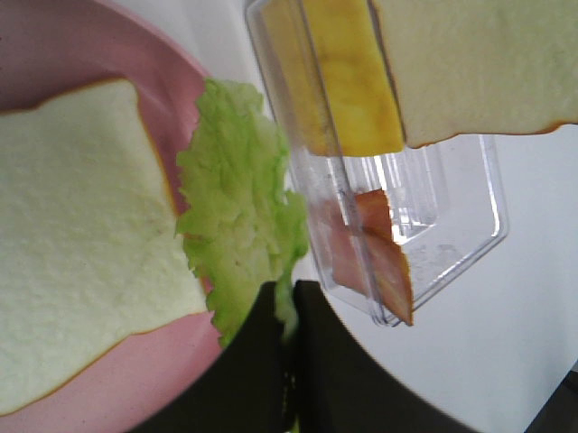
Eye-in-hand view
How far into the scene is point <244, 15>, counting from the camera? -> 238 millimetres
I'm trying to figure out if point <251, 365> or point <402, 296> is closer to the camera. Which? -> point <251, 365>
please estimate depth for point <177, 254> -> 193 millimetres
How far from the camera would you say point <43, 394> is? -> 164 millimetres
